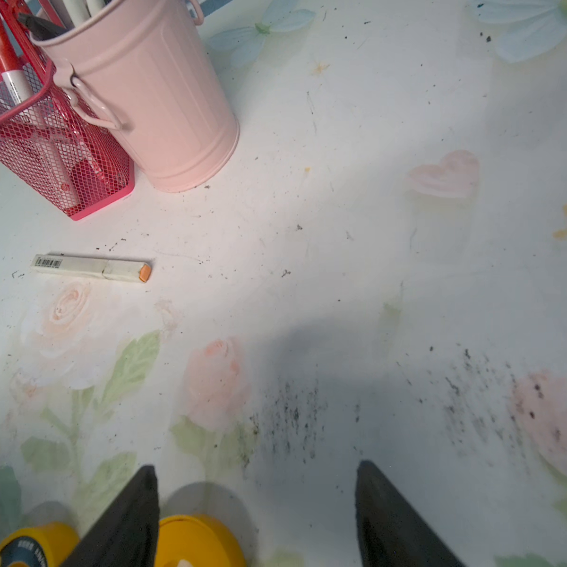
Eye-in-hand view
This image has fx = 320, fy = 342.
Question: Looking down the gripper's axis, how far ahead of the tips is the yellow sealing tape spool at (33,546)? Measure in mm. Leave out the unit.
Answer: 31

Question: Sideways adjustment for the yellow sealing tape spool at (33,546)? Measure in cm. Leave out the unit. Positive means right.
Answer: -11.4

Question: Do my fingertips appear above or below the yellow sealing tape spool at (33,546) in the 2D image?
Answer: above

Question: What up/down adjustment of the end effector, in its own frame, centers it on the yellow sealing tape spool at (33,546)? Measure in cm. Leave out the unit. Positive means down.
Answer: 9.9

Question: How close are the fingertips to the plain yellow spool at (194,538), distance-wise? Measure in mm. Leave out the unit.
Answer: 76

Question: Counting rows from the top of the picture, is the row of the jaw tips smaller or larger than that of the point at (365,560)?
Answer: smaller

